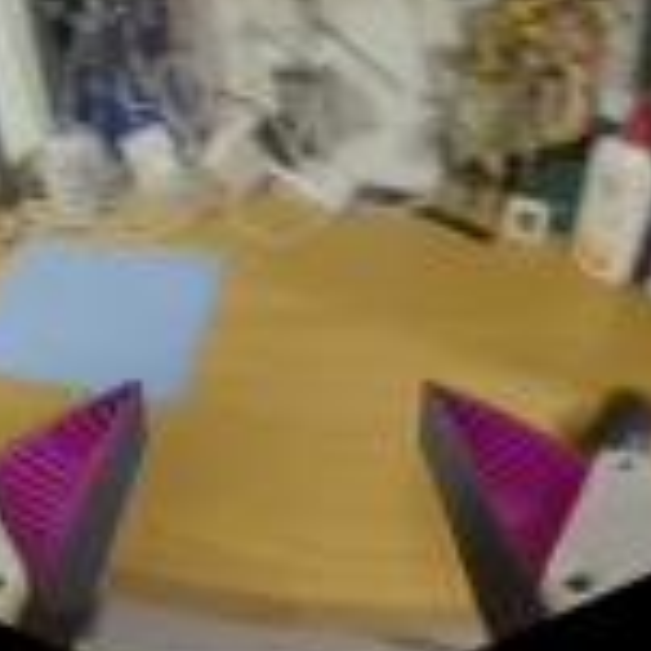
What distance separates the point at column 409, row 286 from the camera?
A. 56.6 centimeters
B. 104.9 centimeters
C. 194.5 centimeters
A
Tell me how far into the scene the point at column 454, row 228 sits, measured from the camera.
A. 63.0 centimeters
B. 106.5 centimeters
A
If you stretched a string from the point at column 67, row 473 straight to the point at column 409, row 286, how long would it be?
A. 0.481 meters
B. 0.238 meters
A
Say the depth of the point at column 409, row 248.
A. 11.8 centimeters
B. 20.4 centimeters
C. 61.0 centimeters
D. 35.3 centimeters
C
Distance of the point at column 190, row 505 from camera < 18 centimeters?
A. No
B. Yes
A
